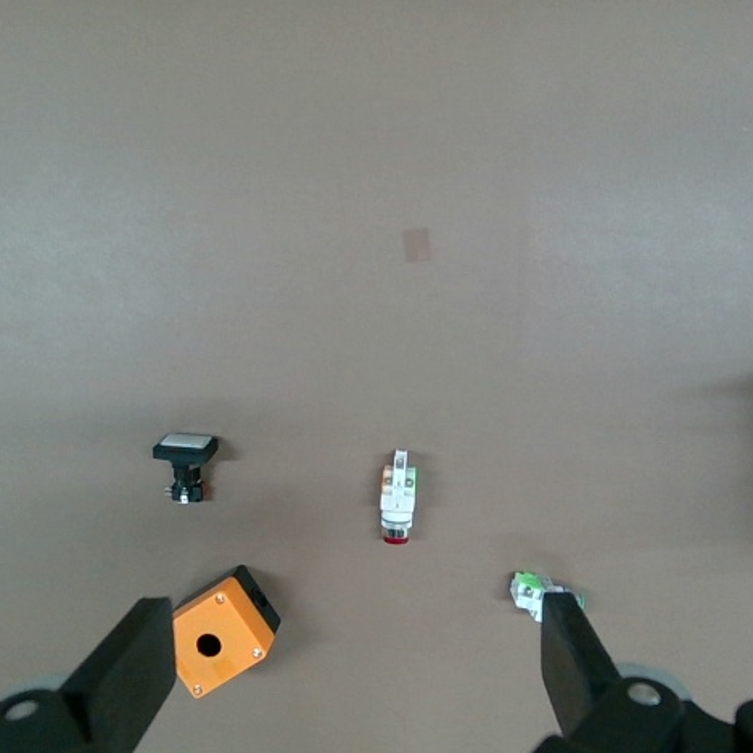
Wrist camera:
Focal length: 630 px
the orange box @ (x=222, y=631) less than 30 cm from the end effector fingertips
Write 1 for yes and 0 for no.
0

